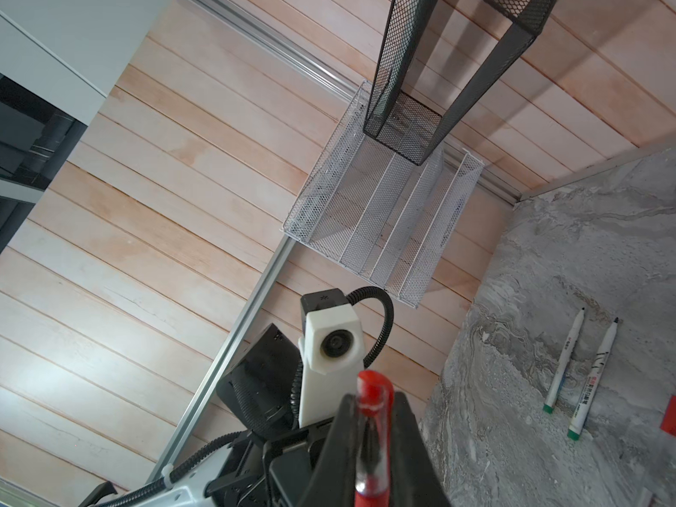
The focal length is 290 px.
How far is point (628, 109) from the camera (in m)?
0.411
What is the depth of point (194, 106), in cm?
66.2
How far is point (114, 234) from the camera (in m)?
0.626
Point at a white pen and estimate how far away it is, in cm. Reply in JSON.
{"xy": [580, 315], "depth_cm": 36.9}
